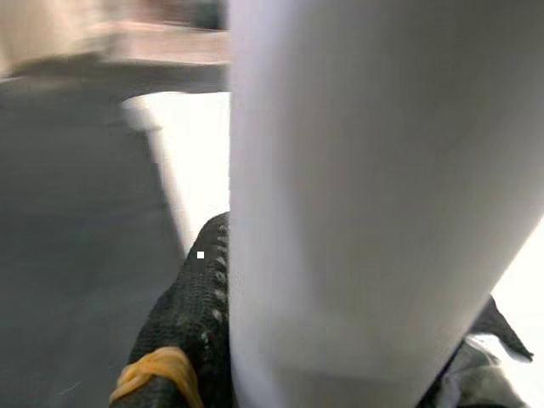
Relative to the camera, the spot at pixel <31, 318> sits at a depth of 22.5 centimeters.
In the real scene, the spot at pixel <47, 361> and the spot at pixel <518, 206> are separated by 24.9 centimeters, point to point.
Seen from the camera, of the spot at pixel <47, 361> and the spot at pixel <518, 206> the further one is the spot at pixel <47, 361>.
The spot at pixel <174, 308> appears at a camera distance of 6.1 centimeters.
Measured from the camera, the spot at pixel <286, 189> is 5.4 centimeters away.
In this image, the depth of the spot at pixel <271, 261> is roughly 6.1 centimeters.
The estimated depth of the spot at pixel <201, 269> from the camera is 6.6 centimeters.
